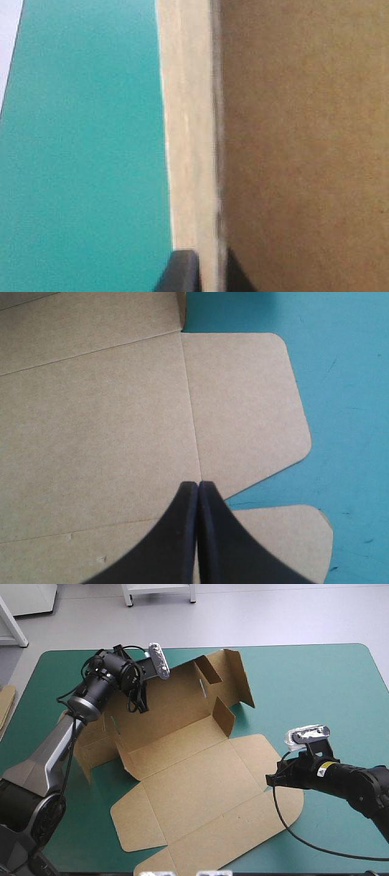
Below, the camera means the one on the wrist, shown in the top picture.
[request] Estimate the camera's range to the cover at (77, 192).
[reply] Looks like 0.443 metres.
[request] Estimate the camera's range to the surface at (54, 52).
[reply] Looks like 0.445 metres.
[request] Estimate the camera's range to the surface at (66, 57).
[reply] Looks like 0.436 metres.
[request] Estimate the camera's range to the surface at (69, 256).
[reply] Looks like 0.455 metres.
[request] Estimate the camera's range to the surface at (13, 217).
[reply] Looks like 0.503 metres.
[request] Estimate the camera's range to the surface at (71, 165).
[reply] Looks like 0.445 metres.
